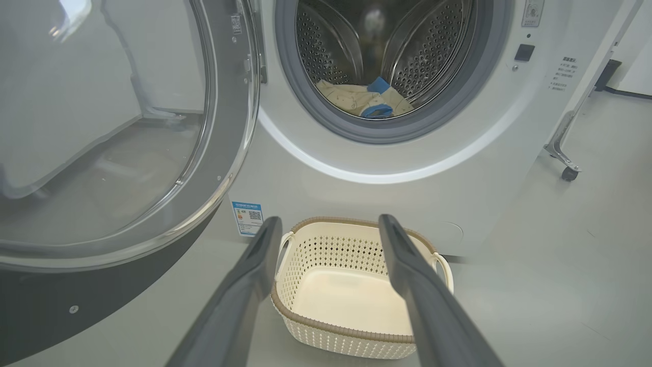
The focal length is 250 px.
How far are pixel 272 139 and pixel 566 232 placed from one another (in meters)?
0.821

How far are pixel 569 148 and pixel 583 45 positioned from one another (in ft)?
3.742

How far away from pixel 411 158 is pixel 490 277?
1.140 ft

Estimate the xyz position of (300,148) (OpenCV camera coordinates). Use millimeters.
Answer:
(-41, -48, 411)

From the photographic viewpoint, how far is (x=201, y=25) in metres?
0.217

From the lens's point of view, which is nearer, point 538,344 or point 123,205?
point 123,205

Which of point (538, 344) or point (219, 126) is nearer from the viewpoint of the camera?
point (219, 126)

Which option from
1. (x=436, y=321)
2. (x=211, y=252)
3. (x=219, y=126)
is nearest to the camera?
(x=436, y=321)

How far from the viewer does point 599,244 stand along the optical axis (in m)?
0.631

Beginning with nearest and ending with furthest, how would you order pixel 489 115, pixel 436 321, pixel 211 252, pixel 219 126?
pixel 436 321 → pixel 219 126 → pixel 489 115 → pixel 211 252

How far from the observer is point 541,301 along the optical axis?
494 mm

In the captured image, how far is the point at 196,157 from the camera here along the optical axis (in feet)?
0.809

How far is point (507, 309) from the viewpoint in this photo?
1.567 ft

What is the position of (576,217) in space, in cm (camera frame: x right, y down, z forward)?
(74.6, 11.6, 71.9)

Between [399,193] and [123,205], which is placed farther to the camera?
[399,193]

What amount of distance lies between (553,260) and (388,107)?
55.4cm

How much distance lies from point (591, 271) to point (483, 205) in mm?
397

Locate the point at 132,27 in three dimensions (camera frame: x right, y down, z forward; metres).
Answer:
(-0.133, -0.104, 0.166)

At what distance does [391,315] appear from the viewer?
1.444 ft

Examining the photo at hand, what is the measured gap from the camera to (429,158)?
16.30 inches

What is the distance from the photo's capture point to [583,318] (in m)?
0.467

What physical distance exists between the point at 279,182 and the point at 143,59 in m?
0.276

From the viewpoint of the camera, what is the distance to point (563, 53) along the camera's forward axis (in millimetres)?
299
